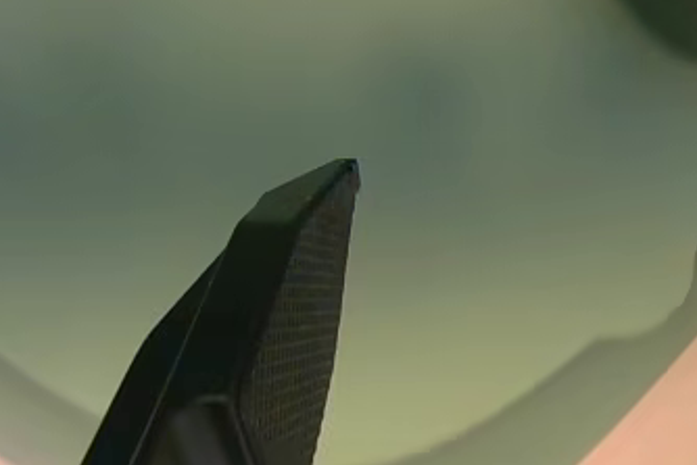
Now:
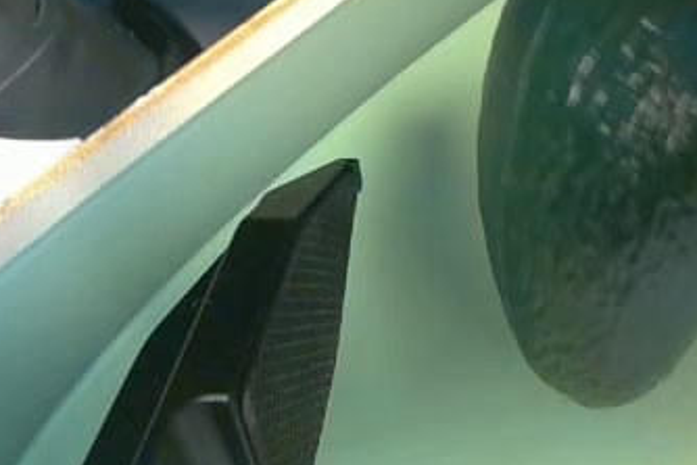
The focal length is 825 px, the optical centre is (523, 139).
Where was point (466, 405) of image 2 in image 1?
out of view
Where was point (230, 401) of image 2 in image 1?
on the gripper
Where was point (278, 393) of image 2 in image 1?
on the gripper
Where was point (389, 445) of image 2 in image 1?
out of view
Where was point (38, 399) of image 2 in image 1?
out of view
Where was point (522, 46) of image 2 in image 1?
moved
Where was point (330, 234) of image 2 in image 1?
on the gripper
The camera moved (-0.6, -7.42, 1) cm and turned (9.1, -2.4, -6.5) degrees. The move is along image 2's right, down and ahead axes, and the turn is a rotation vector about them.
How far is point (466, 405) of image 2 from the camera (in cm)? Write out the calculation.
Same point in image 1: out of view, so can't triangulate
Estimated depth ~ 17.1 cm
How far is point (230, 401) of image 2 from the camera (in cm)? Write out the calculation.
Same point in image 1: it moves with the camera, so can't triangulate
Estimated depth ~ 7.7 cm
